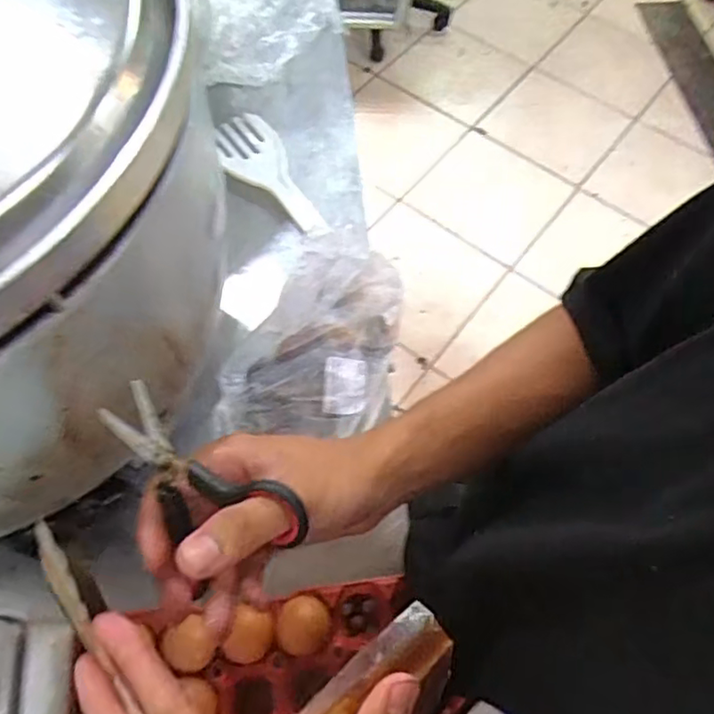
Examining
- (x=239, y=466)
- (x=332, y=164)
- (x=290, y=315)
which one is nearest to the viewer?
(x=239, y=466)

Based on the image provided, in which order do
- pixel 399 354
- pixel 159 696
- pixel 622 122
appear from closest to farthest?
pixel 159 696, pixel 399 354, pixel 622 122

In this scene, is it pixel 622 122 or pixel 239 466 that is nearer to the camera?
pixel 239 466

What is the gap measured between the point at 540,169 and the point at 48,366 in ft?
6.083

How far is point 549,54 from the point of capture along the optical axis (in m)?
2.187

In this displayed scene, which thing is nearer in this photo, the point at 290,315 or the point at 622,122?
the point at 290,315

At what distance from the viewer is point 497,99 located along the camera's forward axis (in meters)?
1.974

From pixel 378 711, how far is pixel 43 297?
22.2 centimetres

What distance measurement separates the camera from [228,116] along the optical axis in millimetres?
847

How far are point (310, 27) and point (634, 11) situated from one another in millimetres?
2018

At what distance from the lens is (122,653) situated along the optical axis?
0.808ft

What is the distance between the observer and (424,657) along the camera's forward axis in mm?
252

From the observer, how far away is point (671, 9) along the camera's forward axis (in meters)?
2.312

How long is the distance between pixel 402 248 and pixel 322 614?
1366mm

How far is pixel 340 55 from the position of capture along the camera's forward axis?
887 mm

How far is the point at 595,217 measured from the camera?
1853mm

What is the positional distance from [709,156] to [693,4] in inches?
27.39

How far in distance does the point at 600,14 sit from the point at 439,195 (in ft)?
3.575

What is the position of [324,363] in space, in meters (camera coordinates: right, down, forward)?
(-0.032, 0.006, 0.610)

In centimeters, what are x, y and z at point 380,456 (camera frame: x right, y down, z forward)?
(1.2, 5.2, 32.6)

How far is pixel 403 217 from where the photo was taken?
1.780m

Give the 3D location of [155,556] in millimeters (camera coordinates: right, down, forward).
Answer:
(-96, 94, 290)

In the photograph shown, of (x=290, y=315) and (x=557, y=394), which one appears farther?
(x=290, y=315)
